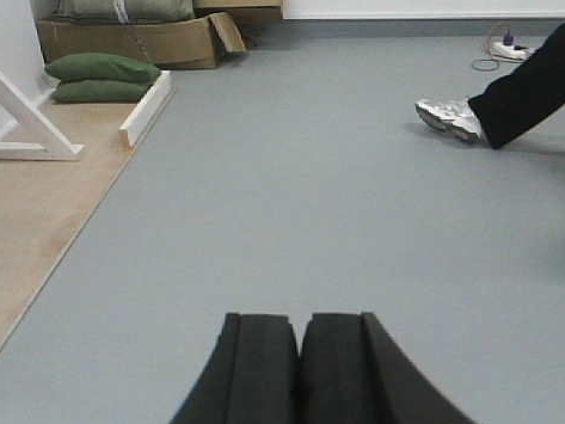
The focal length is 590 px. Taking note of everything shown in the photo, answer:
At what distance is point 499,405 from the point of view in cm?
121.0

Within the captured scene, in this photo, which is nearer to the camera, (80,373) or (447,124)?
(80,373)

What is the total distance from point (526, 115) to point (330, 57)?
133.3 cm

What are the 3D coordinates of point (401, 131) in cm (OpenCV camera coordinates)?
(47.2, -31.7, 233.1)

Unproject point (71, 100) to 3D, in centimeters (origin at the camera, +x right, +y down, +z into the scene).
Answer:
(-92.5, -48.8, 263.2)

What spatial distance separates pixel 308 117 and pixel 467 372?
143.8cm

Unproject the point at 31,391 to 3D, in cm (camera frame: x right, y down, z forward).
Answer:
(-52.8, 37.8, 128.7)

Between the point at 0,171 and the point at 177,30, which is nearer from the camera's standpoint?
the point at 0,171

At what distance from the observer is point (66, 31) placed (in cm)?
298.0

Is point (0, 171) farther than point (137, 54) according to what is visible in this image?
No

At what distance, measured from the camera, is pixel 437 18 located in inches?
131.51

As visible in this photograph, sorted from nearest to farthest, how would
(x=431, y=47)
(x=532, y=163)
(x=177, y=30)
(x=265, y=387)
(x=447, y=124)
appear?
(x=265, y=387) < (x=532, y=163) < (x=447, y=124) < (x=177, y=30) < (x=431, y=47)

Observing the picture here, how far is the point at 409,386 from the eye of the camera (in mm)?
111

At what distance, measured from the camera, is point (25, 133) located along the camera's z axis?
2386 millimetres

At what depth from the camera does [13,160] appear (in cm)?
219.4

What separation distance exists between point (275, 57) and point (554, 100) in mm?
1596

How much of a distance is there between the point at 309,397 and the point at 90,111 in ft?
8.62

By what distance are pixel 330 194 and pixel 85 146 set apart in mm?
979

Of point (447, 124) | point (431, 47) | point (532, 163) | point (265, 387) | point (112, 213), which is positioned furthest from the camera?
point (431, 47)

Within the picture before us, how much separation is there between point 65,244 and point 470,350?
1141 mm

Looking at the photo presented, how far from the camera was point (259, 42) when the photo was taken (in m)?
3.41

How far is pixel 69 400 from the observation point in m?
1.26

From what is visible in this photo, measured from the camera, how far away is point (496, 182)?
1.98m
